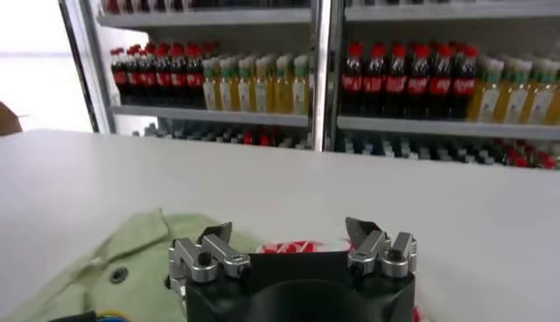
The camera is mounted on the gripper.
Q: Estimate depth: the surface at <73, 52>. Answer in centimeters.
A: 113.4 centimeters
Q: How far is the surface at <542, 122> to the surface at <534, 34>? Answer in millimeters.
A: 433 millimeters
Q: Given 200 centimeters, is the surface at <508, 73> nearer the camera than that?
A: Yes
